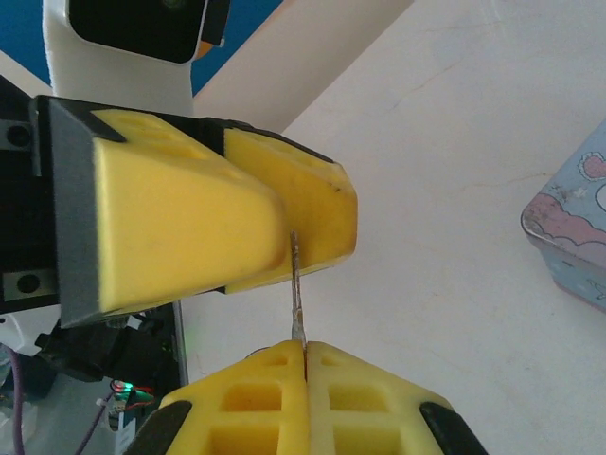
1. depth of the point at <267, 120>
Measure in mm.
around 687 mm
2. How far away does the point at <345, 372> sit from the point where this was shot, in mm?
around 75 mm
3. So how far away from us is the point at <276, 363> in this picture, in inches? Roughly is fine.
around 3 in
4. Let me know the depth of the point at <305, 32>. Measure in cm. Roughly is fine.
around 63 cm
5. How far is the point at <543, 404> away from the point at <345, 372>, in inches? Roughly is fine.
around 8 in
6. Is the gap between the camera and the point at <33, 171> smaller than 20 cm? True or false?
true
